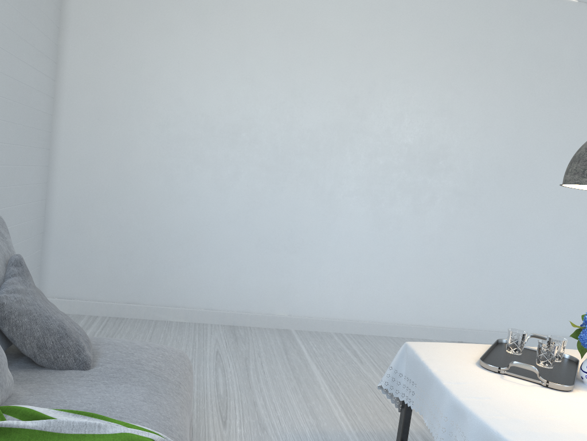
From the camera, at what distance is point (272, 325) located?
4989mm

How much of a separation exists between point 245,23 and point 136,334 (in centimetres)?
292

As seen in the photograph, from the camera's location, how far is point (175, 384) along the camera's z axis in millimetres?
2344

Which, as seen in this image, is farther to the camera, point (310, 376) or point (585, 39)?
point (585, 39)

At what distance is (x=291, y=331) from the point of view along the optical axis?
16.4 feet

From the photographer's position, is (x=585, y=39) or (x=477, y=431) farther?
(x=585, y=39)

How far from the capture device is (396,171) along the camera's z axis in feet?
16.6

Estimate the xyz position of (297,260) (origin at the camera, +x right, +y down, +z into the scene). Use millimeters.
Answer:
(42, 300, 4983)

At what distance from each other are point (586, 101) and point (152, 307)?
490cm

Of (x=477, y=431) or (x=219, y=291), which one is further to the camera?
(x=219, y=291)

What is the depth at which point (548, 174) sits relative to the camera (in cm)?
536

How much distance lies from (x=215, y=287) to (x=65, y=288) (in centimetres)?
135

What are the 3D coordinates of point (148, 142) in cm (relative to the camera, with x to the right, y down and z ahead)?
(-131, -79, 461)

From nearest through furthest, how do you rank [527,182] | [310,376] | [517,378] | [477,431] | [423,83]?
[477,431] → [517,378] → [310,376] → [423,83] → [527,182]

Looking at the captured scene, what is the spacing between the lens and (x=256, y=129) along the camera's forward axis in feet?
15.6

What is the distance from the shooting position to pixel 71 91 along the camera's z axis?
4.44m

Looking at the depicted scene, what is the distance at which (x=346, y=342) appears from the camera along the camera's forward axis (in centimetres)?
484

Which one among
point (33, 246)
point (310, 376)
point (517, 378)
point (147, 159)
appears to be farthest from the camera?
point (147, 159)

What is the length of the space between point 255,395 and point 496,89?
384cm

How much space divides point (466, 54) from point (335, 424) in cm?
379

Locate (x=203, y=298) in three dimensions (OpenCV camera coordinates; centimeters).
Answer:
(-86, 66, 486)

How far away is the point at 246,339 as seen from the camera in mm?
4548

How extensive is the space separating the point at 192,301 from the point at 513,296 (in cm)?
339
